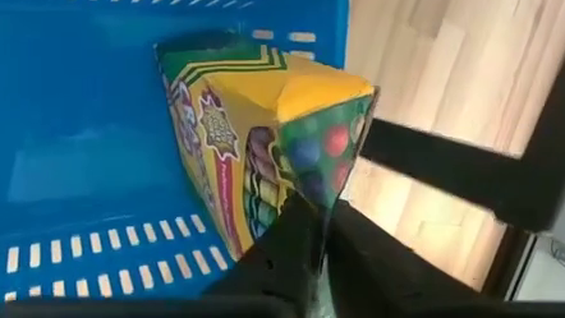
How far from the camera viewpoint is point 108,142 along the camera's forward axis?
168mm

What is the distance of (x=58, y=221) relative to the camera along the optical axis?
0.550ft

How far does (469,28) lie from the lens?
0.253 metres

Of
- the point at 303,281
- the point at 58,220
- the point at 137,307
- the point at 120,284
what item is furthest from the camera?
the point at 58,220

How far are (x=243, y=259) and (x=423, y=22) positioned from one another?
0.208 m

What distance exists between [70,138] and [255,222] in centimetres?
9.1

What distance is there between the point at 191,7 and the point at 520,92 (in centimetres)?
25.5

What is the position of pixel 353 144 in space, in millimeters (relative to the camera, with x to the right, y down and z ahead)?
(16, -3, 94)

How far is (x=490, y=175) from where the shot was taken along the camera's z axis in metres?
0.104

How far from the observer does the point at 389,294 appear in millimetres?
62

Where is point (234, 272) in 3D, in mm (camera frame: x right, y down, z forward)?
(-8, 18, 67)

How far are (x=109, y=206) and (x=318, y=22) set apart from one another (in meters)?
0.114

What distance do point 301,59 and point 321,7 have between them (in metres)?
0.038

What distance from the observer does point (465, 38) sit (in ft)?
0.835

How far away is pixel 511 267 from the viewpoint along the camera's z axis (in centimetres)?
33.5

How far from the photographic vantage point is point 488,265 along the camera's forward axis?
34.5 cm

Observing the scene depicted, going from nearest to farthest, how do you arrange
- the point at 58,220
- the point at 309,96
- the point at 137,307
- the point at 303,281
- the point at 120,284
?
the point at 137,307, the point at 303,281, the point at 309,96, the point at 120,284, the point at 58,220

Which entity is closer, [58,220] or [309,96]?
[309,96]

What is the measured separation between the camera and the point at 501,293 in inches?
13.40

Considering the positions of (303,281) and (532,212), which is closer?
(303,281)

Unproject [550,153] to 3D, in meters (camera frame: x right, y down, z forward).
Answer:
(0.060, -0.001, 0.092)

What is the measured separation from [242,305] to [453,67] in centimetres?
25.6

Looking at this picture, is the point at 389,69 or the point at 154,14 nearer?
the point at 154,14
